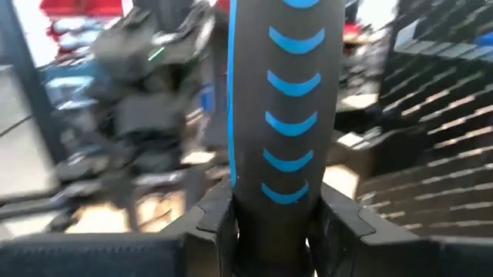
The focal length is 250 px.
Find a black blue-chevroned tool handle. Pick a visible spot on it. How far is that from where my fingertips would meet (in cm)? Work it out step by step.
Where the fingertips would meet: at (271, 182), depth: about 10.9 cm
Black blue-chevroned tool handle: at (285, 49), depth: about 6.1 cm
Forward = object depth - fingertip depth = 6.1 - 10.9 = -4.8 cm
Right of the fingertips: about -0.1 cm
Down from the fingertips: about -4.1 cm
Total distance = sqrt(forward^2 + right^2 + down^2) = sqrt((-4.8)^2 + (-0.1)^2 + (-4.1)^2) = 6.3 cm
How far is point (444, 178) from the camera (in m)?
0.279
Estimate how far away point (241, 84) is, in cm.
6.9
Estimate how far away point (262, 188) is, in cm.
7.5
